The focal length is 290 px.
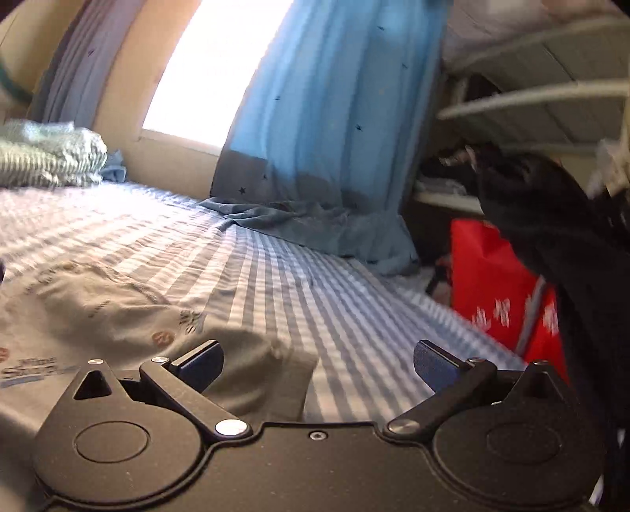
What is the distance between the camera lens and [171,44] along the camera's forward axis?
1049 millimetres

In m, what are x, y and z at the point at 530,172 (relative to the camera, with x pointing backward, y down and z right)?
(-0.419, -0.183, 0.394)

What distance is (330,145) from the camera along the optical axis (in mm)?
1377

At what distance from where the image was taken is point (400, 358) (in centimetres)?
38.9

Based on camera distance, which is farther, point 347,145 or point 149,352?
point 347,145

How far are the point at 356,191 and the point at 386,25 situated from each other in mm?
1063

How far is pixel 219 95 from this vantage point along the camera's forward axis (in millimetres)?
1253

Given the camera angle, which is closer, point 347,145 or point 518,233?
point 518,233

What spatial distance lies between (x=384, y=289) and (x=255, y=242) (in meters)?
0.383

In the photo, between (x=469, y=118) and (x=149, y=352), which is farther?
(x=469, y=118)

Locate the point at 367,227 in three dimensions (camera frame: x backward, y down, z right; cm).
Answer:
(-122.9, -18.5, 20.9)

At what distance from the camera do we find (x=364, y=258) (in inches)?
43.17

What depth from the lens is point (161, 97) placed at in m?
1.174

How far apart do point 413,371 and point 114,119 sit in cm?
166.9

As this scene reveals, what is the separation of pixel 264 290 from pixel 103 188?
0.881 meters

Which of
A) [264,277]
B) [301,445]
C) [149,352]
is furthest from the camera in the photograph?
[264,277]

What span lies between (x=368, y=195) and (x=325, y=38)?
35.30 inches

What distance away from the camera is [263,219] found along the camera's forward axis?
1070 millimetres

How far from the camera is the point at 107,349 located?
0.526 ft

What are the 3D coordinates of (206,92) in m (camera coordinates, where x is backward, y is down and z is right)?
(-1.235, -0.922, -0.580)

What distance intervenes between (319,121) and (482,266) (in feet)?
3.806

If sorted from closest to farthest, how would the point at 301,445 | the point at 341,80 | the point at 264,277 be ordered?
the point at 301,445 → the point at 264,277 → the point at 341,80

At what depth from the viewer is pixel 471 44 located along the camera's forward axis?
976 mm
